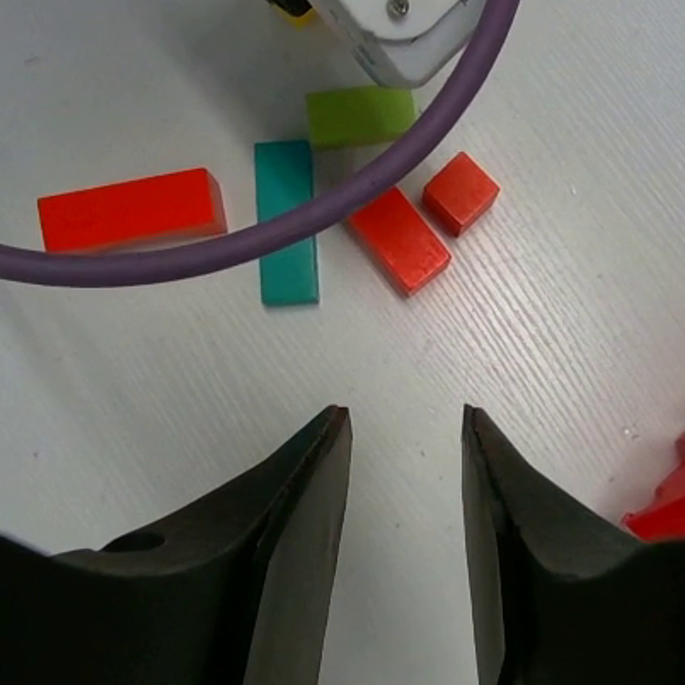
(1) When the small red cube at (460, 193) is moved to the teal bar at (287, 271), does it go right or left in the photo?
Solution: left
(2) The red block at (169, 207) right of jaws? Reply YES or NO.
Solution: NO
